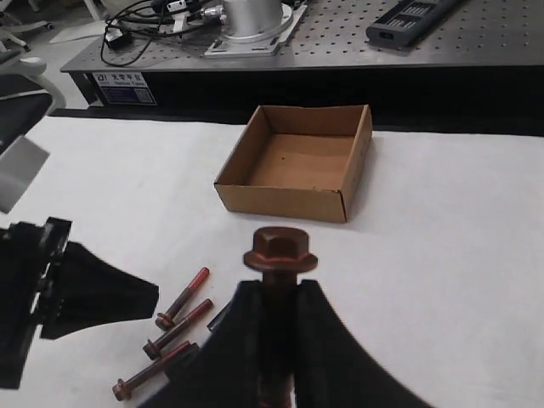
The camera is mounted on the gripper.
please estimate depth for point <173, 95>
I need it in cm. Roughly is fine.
71
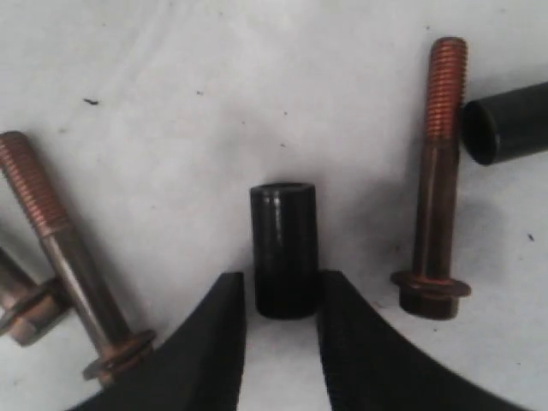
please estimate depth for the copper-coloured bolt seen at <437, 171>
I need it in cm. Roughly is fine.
11
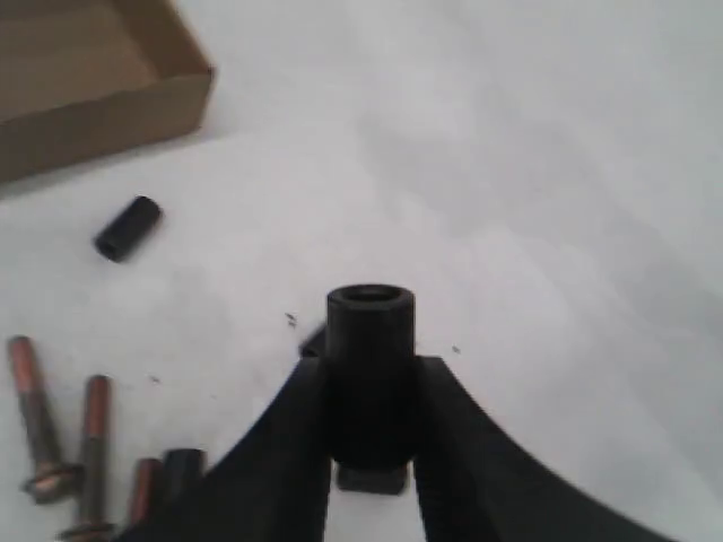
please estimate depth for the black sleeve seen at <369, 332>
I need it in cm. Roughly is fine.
10
